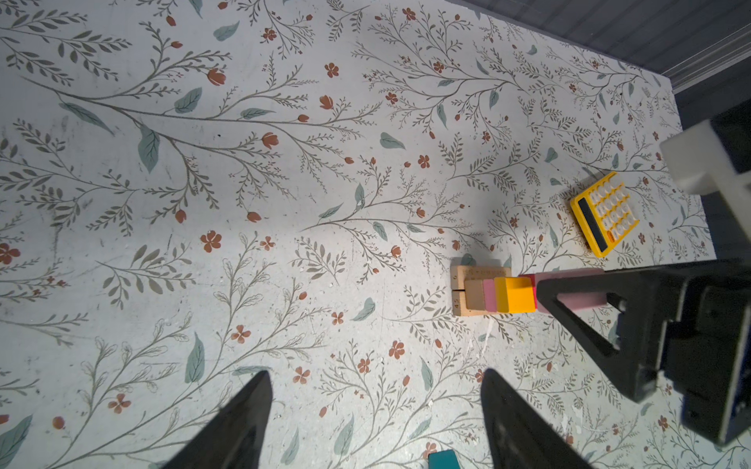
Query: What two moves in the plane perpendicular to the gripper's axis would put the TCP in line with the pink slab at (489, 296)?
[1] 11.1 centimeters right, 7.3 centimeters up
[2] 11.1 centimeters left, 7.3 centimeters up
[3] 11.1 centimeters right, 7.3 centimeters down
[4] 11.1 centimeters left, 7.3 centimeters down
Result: 3
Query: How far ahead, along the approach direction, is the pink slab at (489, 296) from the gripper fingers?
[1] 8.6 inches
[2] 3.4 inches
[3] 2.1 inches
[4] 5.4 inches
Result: 4
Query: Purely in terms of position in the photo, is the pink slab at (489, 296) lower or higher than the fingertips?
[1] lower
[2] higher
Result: 2
